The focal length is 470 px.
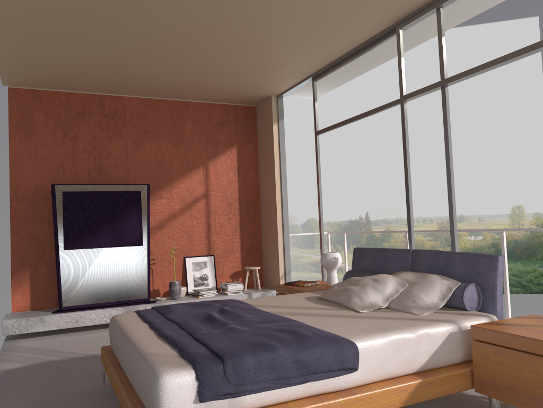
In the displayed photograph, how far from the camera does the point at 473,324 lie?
279 cm

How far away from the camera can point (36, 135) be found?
20.2 feet

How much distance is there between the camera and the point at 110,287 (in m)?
5.98

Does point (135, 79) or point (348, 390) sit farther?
point (135, 79)

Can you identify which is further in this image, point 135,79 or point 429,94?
point 429,94

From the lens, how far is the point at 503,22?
22.1 meters

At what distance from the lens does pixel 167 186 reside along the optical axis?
22.5 feet

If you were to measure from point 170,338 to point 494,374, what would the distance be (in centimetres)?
184

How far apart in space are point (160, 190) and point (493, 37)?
68.7 ft

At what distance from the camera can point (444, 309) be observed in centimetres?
329

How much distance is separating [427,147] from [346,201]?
4.66 meters

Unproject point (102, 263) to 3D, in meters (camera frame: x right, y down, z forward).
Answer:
(-2.15, 0.75, 5.98)

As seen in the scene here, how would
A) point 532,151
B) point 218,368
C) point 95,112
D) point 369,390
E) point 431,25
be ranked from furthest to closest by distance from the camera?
point 532,151, point 95,112, point 431,25, point 369,390, point 218,368

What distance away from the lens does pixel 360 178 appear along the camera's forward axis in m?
23.4

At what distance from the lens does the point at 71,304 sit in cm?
577

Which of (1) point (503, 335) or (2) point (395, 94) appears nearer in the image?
(1) point (503, 335)

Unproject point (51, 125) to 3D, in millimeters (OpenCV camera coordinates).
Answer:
(-2925, -1039, 6244)

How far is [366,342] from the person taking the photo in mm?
2586

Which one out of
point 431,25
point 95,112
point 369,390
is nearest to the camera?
point 369,390

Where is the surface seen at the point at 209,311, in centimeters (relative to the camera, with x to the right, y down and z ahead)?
(-46, 78, 343)

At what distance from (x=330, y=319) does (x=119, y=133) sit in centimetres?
465

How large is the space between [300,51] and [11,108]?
149 inches

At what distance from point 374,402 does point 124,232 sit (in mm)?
4455
